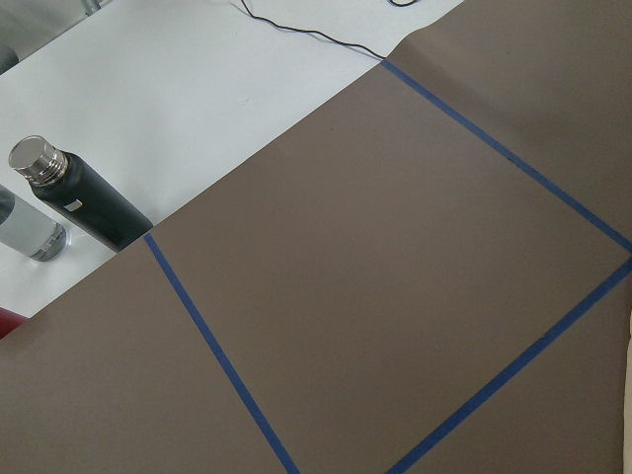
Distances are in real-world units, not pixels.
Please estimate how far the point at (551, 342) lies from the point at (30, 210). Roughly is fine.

0.72m

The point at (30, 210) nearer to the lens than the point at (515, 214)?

nope

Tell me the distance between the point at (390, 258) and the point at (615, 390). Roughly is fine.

0.24m

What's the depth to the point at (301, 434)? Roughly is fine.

That's 0.45m.

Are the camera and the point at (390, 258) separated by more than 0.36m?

yep

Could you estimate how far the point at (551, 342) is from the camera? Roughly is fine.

I'd say 0.44m.

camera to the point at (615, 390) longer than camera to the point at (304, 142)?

nope

